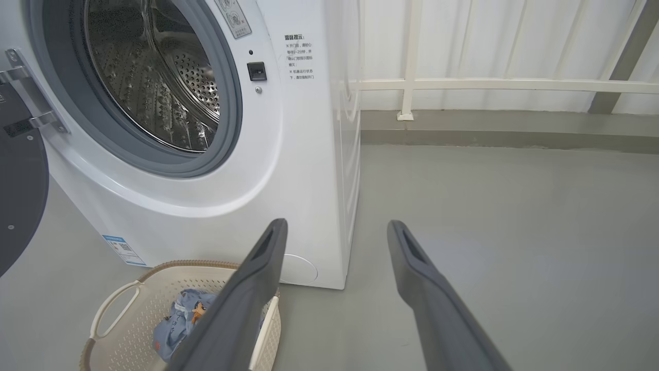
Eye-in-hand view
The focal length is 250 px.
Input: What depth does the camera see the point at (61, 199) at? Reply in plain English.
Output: The point at (61, 199) sits about 92.2 centimeters away.
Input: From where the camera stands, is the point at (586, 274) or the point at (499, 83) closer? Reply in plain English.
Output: Going with the point at (586, 274).
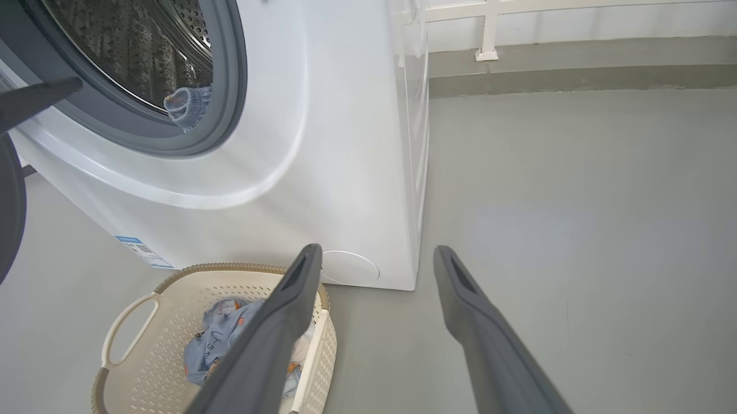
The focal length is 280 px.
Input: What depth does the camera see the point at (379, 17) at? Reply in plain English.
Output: The point at (379, 17) sits about 18.9 centimeters away.
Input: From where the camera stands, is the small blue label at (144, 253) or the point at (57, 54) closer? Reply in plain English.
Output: Going with the point at (57, 54).
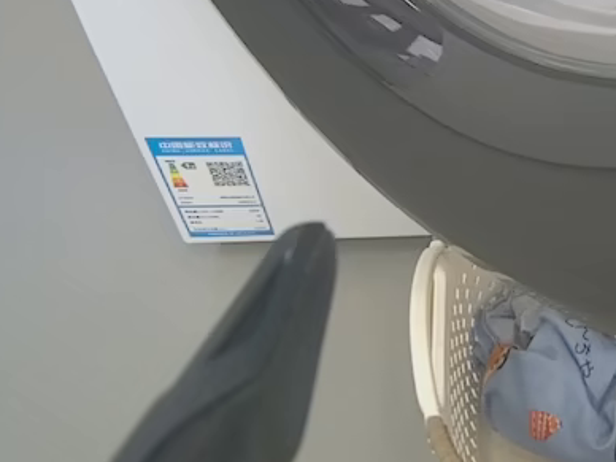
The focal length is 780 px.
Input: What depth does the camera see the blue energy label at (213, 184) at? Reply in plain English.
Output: The blue energy label at (213, 184) sits about 57.9 centimeters away.
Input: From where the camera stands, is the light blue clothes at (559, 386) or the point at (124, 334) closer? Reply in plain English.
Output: Going with the light blue clothes at (559, 386).
